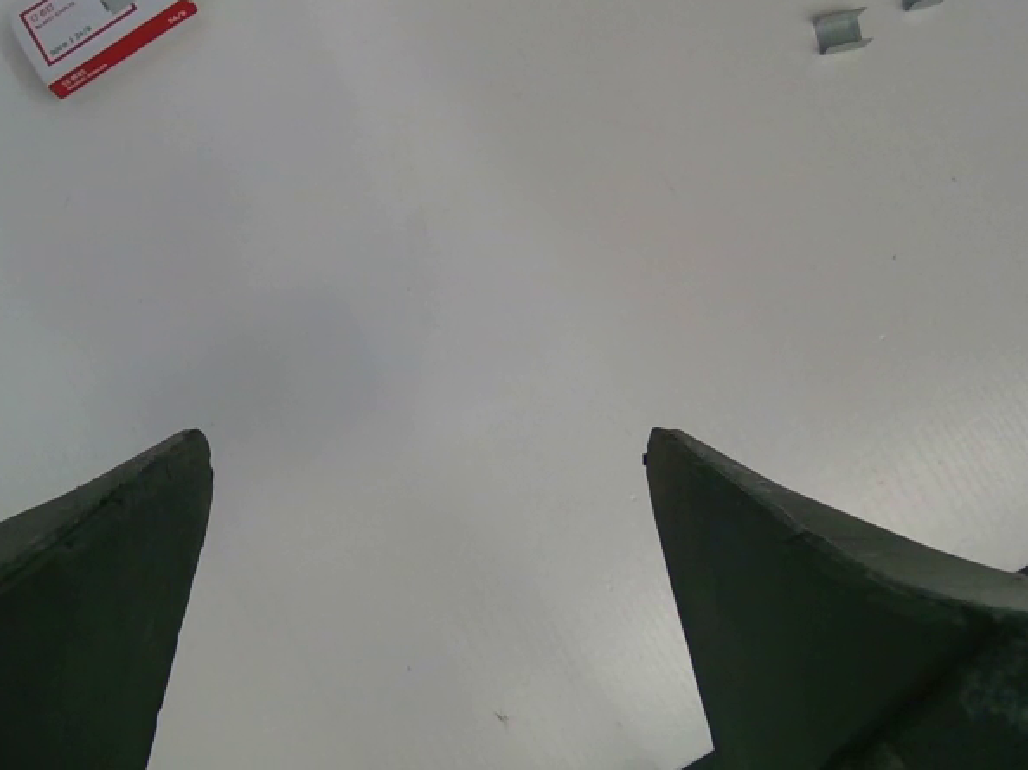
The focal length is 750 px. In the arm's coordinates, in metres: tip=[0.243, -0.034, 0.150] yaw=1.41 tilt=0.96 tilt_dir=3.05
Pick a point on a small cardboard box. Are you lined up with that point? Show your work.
Small cardboard box: pixel (109, 7)
Where the gripper would land, going straight down: (467, 431)
Offset right in the image ≈ -0.143 m
Offset up in the image ≈ 0.170 m
Image right, in the arm's axes = (cos(yaw), sin(yaw)) = (cos(1.41), sin(1.41)) = (0.160, 0.987)
Image up, in the arm's axes = (-sin(yaw), cos(yaw)) = (-0.987, 0.160)
Move = offset right × image right + offset up × image up = -0.143 × (0.160, 0.987) + 0.170 × (-0.987, 0.160) = (-0.191, -0.114) m
Goal = tip + move = (0.243, -0.034) + (-0.191, -0.114) = (0.052, -0.148) m
Length of the move = √((-0.191)² + (-0.114)²) = 0.222 m
Lined up (within 0.02 m)? 0.222 ≥ 0.02, so no
